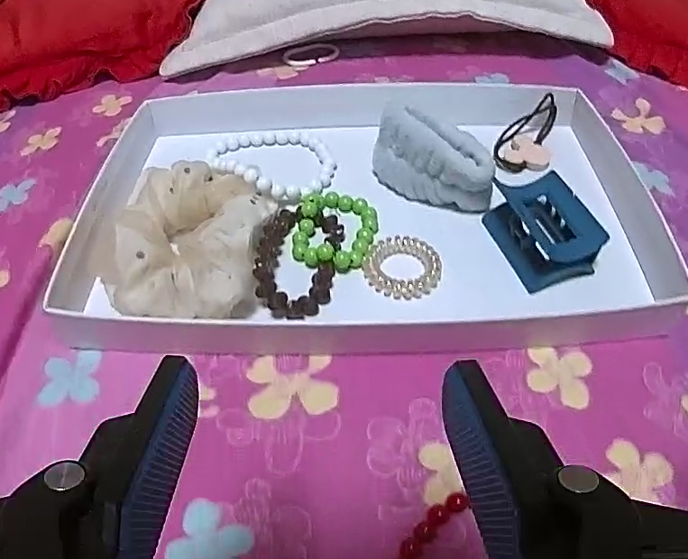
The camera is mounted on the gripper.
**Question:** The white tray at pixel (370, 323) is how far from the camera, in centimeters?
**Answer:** 24.7 cm

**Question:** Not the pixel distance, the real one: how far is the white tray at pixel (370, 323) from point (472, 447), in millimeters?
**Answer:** 147 mm

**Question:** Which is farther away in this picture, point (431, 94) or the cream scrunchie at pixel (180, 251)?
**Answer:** point (431, 94)

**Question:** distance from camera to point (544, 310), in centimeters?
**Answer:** 28.3 cm

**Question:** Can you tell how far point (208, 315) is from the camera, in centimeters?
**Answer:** 26.4 cm

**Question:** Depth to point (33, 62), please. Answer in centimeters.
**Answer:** 46.9 cm

